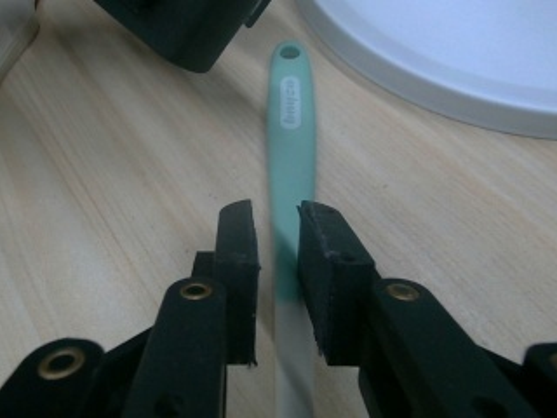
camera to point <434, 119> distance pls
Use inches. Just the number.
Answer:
5.7
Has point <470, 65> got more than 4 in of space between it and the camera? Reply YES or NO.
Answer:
YES
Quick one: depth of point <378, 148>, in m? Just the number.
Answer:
0.140
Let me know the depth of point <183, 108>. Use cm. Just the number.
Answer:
14.8
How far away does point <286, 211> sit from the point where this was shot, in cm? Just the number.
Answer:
11.0
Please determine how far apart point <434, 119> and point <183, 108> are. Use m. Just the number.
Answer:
0.095
